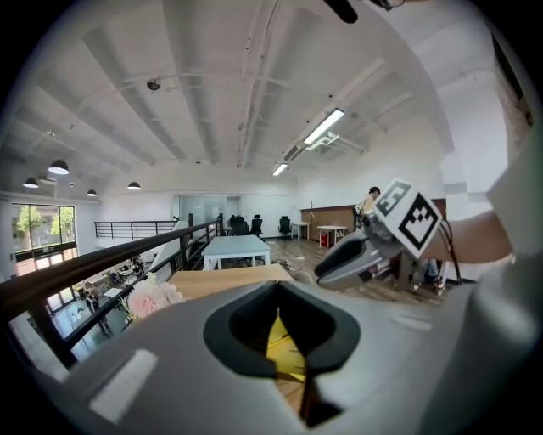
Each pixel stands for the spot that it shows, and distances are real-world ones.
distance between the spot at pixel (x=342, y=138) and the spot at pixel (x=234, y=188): 4.6 metres
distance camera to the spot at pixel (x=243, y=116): 2.6 metres
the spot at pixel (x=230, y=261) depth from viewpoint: 3.0 metres
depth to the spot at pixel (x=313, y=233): 5.2 metres
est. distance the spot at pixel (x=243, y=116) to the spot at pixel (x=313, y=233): 4.7 metres
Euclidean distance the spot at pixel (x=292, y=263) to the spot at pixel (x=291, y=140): 3.5 metres
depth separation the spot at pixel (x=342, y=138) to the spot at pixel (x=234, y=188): 3.2 metres
